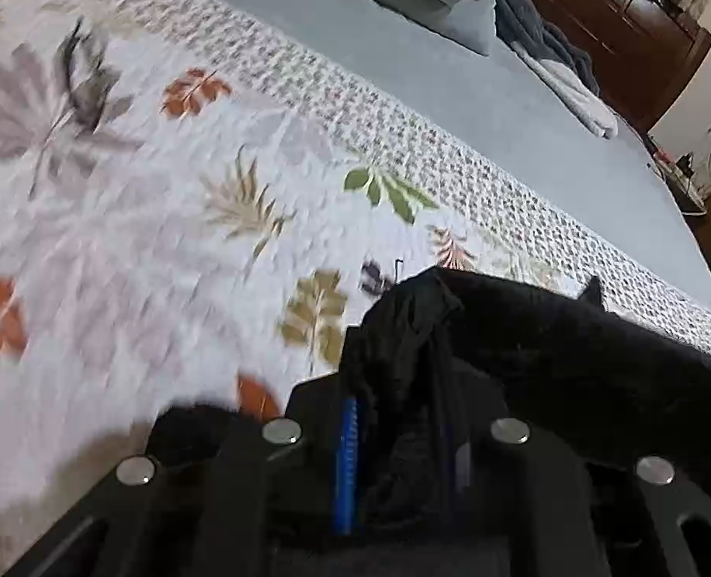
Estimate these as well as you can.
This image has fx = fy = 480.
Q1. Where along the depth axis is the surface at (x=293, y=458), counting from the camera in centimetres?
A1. 8.3

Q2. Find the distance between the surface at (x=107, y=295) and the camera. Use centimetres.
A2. 26.0

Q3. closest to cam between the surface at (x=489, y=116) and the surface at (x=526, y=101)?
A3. surface at (x=489, y=116)

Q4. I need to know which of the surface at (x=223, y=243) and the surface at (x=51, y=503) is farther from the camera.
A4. surface at (x=223, y=243)

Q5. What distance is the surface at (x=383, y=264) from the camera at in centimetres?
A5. 44.1

